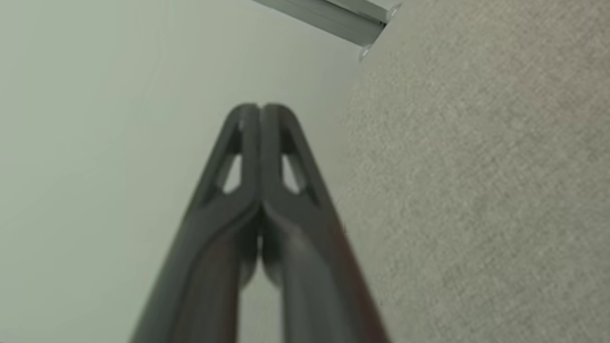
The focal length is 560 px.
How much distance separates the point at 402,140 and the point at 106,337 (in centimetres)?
111.1

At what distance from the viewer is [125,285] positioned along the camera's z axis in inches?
44.41

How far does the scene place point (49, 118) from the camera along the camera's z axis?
0.821 meters

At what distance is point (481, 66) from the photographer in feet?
0.936

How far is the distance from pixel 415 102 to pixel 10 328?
1.204 metres

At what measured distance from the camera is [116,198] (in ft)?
3.110

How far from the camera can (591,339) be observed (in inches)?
7.58

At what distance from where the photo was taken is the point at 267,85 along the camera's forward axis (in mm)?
797

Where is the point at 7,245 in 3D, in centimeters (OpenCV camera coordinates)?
(-55.5, 13.8, 102.8)

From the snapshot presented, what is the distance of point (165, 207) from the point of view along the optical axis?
968mm

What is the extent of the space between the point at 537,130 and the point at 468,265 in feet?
0.211

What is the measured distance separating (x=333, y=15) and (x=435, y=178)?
48.4 centimetres

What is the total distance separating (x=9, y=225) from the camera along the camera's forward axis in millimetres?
986

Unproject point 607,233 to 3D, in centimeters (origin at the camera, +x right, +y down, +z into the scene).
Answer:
(10.0, 2.0, 19.6)

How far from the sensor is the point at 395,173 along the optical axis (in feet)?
1.073

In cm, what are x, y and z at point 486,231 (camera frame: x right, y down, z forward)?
(7.6, 2.4, 24.7)
